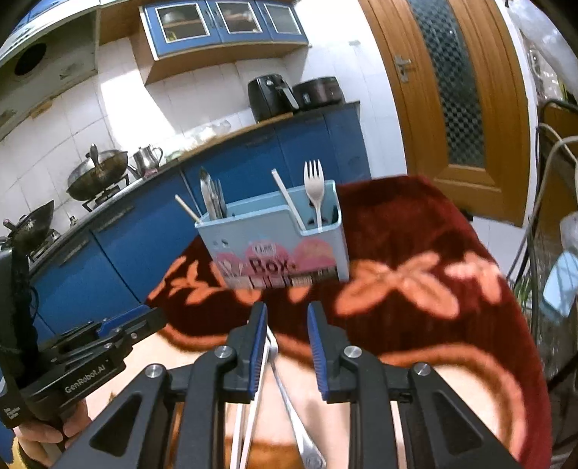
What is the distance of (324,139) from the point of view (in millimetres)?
1211

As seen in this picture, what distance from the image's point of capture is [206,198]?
0.334 m

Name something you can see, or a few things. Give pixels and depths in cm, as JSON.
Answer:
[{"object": "spoon", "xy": [294, 417], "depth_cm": 15.0}, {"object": "white wall tiles", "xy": [132, 111], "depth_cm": 91.6}]

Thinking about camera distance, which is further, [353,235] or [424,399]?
[353,235]

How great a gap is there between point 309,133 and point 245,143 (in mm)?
398

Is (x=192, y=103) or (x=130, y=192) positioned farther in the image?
(x=192, y=103)

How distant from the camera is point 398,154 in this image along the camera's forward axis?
1.378 meters

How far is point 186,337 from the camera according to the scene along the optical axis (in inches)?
10.64

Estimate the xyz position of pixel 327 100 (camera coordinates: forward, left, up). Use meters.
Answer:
(1.275, -0.244, 0.845)

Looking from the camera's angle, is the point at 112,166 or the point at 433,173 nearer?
the point at 112,166

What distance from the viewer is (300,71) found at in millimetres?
1469

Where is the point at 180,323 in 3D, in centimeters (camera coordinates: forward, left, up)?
(29.8, 16.1, -12.9)

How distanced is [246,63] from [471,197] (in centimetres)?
172.8

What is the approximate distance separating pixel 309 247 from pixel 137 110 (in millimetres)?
1279

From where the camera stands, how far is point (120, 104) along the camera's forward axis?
85.3 cm

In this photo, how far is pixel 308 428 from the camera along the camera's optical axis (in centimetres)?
13.8

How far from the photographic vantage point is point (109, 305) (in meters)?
0.606

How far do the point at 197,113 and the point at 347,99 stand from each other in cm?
99.1
